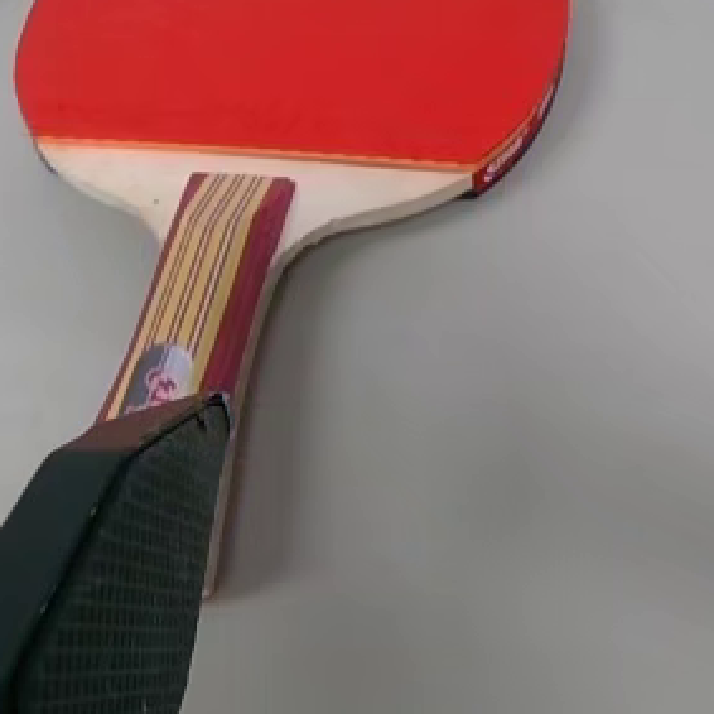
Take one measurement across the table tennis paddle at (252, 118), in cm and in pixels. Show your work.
Physical size ≈ 13.3 cm
Opposite edges: (57, 168), (564, 41)
Apparent size = √((564 - 57)² + (168 - 41)²) = 523 px
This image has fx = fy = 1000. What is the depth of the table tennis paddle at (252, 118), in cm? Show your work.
Distance from the camera = focal length × physical size / apparent size = 1000 × 13.3 / 523 = 25.4 cm
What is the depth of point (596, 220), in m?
0.25
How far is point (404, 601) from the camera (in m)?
0.19
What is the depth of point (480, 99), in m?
0.25
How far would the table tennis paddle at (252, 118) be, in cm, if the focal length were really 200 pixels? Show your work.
Distance from the camera = focal length × physical size / apparent size = 200 × 13.3 / 523 = 5.1 cm
